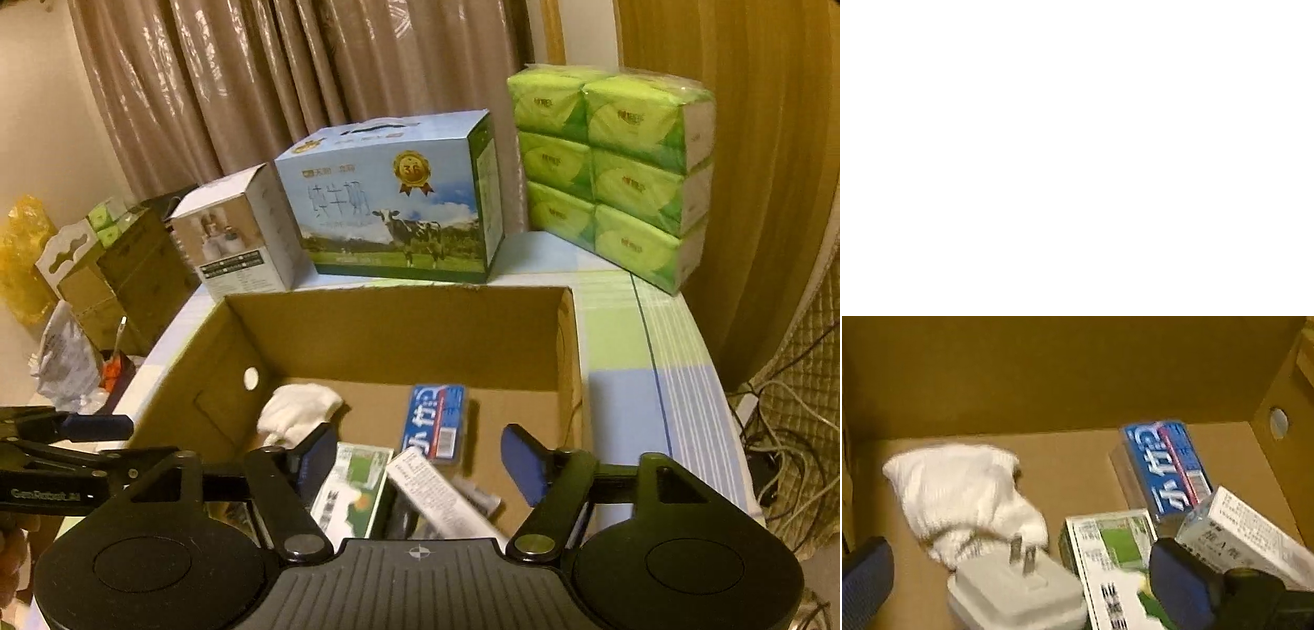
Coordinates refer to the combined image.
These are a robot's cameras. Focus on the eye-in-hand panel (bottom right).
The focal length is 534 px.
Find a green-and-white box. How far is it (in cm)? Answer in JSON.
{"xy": [1117, 578], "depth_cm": 30.1}
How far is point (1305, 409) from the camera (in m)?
0.362
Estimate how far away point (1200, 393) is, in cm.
40.2
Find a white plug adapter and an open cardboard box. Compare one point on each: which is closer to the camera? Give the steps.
White plug adapter: pixel (1017, 603), depth ≈ 26.0 cm
Open cardboard box: pixel (1038, 364), depth ≈ 35.1 cm
Compare the depths: 26.0 < 35.1
Closer to the camera: white plug adapter
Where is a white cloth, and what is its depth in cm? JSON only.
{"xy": [966, 492], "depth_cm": 31.0}
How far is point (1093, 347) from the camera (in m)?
0.347
